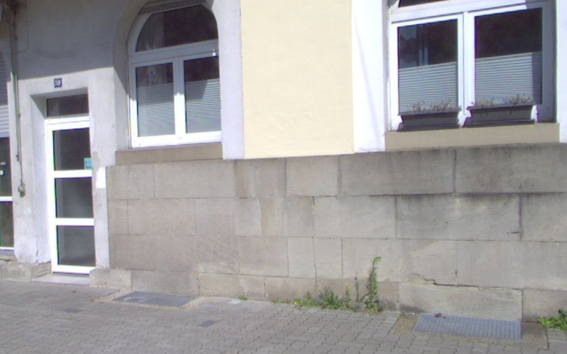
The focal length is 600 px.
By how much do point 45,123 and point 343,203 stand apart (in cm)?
447

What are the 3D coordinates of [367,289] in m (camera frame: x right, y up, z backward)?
(0.83, -1.09, -6.15)

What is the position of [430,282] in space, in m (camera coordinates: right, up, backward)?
(1.38, -0.98, -5.98)

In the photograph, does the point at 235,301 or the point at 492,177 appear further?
the point at 235,301

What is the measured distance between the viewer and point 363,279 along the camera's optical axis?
6166 millimetres

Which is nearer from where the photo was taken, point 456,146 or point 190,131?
point 456,146

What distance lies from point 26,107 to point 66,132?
2.88 feet

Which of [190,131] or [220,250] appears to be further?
[190,131]

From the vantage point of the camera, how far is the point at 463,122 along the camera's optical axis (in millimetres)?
6321

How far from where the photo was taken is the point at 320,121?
6.38m

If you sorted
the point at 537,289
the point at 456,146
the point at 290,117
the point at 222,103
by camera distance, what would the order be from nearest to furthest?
the point at 537,289, the point at 456,146, the point at 290,117, the point at 222,103

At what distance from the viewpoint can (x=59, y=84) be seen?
7633mm

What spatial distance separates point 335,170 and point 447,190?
107cm

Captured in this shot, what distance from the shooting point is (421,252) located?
5.98 m

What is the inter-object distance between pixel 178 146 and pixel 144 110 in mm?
843

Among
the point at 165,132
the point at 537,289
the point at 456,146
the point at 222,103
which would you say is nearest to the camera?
the point at 537,289

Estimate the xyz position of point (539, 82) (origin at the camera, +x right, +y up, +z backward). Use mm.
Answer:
(2386, 856, -6157)

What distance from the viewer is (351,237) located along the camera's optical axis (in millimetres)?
6205

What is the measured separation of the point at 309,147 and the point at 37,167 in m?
3.97

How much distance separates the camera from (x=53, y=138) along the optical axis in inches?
317

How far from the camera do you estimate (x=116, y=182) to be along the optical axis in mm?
7159

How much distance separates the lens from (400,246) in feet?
19.8

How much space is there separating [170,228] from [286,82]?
2.09 metres
